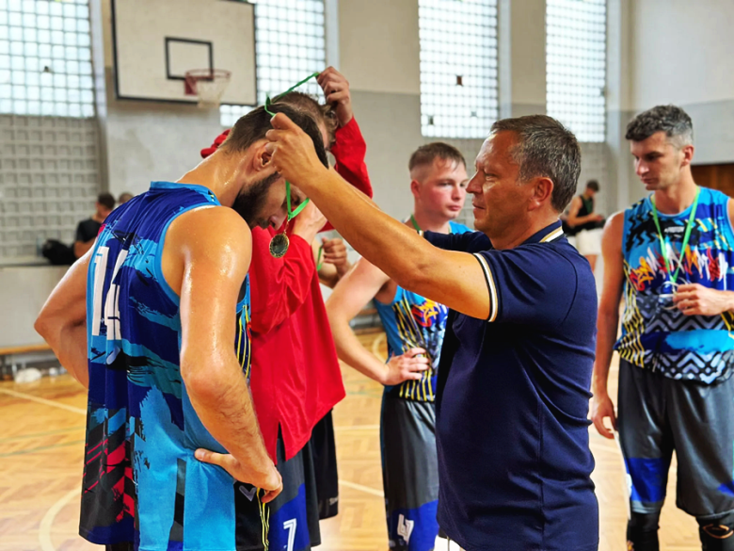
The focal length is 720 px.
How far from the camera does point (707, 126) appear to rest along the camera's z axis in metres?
14.8

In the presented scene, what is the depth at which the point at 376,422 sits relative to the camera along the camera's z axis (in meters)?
6.47

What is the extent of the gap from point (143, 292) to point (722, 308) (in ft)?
7.63

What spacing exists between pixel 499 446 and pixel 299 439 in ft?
2.39

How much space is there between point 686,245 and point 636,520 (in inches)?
46.4

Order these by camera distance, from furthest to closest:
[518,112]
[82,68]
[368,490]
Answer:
[518,112] → [82,68] → [368,490]

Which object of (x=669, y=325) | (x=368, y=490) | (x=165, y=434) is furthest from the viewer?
(x=368, y=490)

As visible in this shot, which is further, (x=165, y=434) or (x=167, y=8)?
(x=167, y=8)

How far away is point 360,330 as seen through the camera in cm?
1119

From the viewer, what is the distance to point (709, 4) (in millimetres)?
14648

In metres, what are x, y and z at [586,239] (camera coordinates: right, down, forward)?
(4.12, -0.67, 13.46)

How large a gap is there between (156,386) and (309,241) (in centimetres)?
82

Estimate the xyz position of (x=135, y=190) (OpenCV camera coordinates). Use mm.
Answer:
(-3069, -1125, 9547)

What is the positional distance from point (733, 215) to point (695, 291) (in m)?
0.46

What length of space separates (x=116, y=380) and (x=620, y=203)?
1560 centimetres

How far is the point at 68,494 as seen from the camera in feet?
15.8

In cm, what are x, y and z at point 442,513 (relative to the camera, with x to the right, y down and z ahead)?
(21, 65, 195)

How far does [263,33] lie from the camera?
11.0 metres

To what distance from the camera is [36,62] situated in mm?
9164

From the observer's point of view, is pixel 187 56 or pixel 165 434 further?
pixel 187 56

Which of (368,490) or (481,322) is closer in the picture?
(481,322)

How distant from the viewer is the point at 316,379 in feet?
8.05

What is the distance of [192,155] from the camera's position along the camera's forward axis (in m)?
10.1
